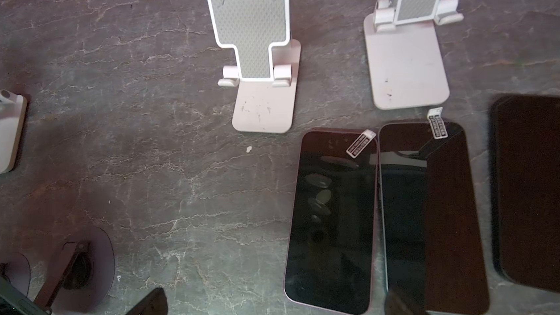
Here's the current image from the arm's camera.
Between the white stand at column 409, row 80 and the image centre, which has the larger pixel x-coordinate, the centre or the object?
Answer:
the object
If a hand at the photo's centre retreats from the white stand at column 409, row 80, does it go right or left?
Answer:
left
